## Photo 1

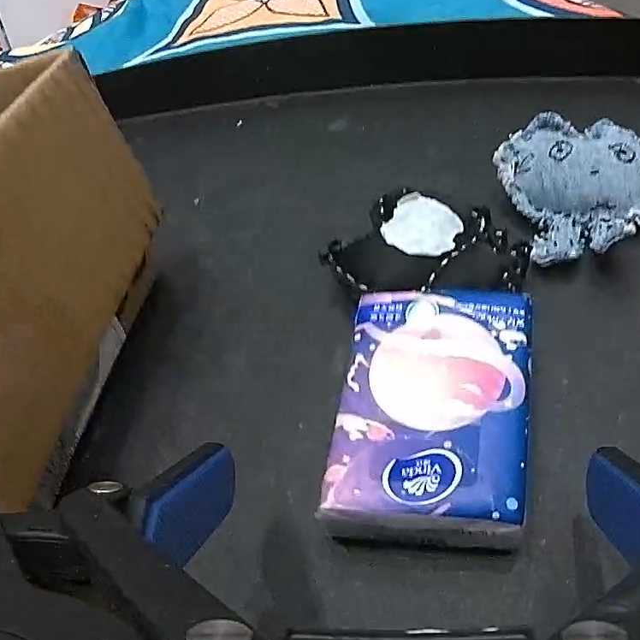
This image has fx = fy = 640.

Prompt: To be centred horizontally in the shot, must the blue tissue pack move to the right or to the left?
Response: left

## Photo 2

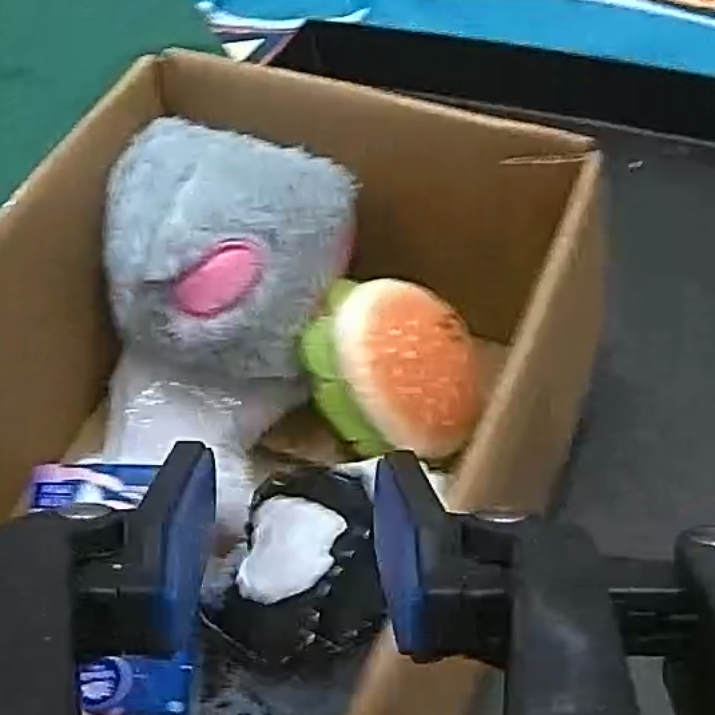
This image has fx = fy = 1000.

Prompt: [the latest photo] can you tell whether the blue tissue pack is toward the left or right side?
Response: left

